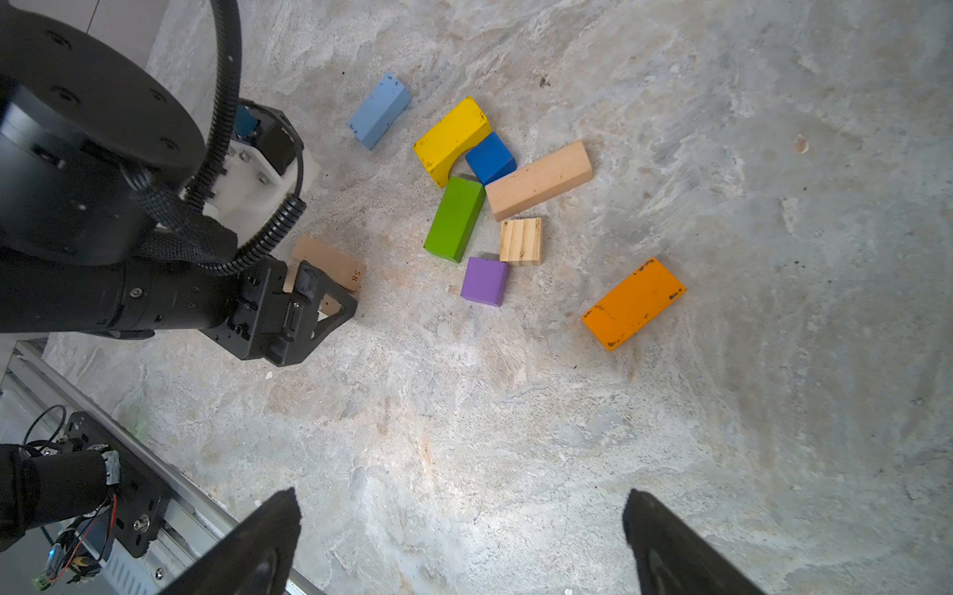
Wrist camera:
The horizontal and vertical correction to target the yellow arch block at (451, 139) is 3 mm left and 89 mm up.
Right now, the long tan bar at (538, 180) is 222 mm from the gripper tips.
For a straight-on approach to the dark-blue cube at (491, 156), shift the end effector 29 mm right and 78 mm up.
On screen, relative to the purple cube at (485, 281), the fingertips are lower.
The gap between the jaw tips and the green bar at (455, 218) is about 213 mm.
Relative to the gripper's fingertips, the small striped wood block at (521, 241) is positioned 49 mm right, 26 mm up and 183 mm forward.
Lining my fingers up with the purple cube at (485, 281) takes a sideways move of 22 mm right.
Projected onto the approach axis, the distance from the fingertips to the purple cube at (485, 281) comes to 175 mm.
